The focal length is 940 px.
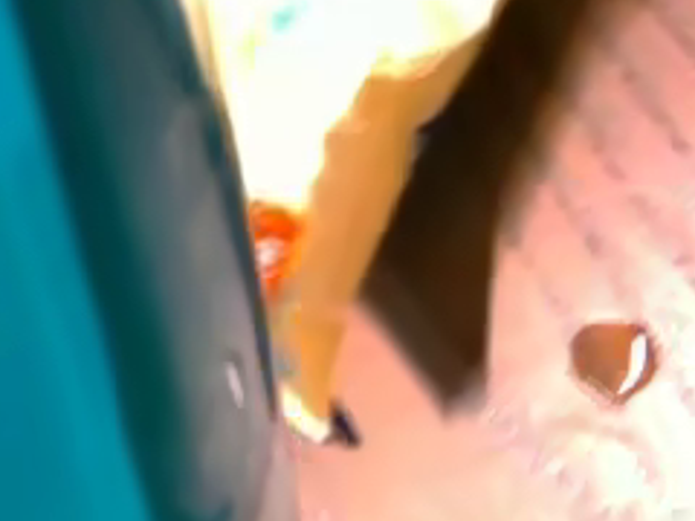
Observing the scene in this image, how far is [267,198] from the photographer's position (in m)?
0.133

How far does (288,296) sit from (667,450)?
0.053 meters

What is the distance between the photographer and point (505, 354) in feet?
0.496

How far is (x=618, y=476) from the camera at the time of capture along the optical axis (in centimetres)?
13.9

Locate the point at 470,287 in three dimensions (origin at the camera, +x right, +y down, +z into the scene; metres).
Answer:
(0.018, 0.005, 0.155)

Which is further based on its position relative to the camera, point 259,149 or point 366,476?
point 366,476

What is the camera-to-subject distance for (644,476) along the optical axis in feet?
0.447

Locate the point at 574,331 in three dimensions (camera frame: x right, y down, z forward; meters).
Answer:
(0.030, 0.010, 0.142)

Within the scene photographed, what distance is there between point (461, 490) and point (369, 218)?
0.049 meters

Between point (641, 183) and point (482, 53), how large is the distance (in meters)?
0.031

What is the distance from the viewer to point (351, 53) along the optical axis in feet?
0.415

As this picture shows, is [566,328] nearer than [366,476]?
Yes

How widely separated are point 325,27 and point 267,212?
26 millimetres

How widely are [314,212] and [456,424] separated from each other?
0.048m

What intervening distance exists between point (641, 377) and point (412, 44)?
0.174 feet

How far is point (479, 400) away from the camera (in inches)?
6.14

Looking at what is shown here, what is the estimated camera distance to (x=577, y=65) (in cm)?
13.8

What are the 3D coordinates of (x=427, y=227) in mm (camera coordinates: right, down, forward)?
(12, -5, 160)

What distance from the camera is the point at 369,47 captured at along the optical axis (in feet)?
0.411

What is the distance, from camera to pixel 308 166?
131 mm
